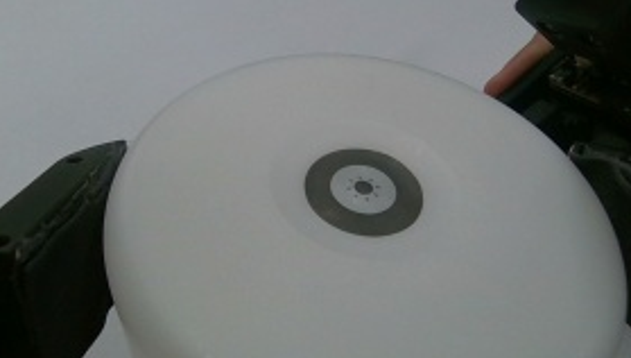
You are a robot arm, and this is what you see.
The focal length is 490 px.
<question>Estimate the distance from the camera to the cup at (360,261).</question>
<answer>69 mm</answer>
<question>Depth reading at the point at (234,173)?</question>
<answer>78 mm</answer>
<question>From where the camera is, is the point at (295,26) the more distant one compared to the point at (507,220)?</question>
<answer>yes</answer>
